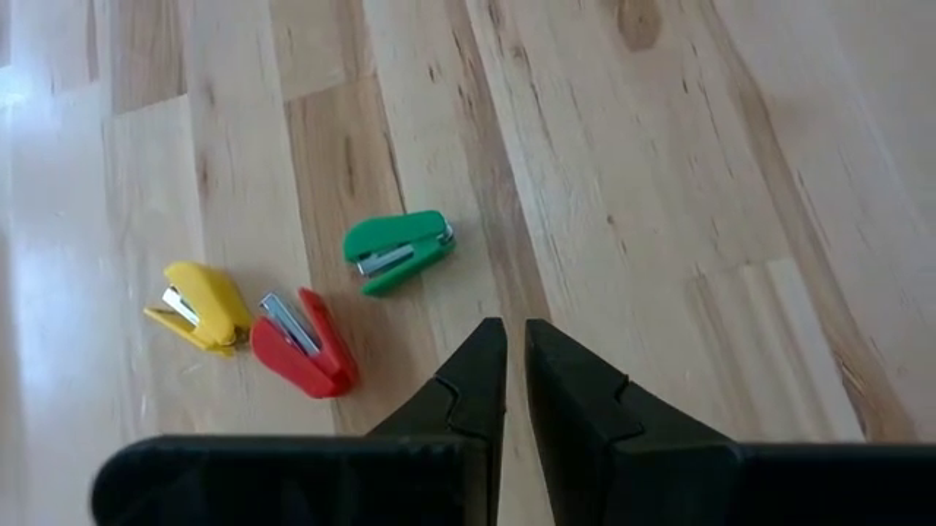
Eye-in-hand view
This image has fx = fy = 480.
<question>Suppose the yellow stapler at <196, 306> slid a tiny bit right within the picture. Would its on-screen distance from the green stapler at <395, 252> grow?</question>
<answer>no</answer>
<question>Which side of the yellow stapler at <196, 306>, left or right from the camera's view, is farther from the green stapler at <395, 252> for a hand to reach in?</question>
<answer>left</answer>
<question>Reading the photo row by row from the top, which of the green stapler at <395, 252> or the red stapler at <304, 344> would you reach first?</question>
<answer>the green stapler</answer>
<question>If the robot shifts sideways to the camera's right, does it go away from or toward the red stapler at <304, 344>?</question>
<answer>away from</answer>
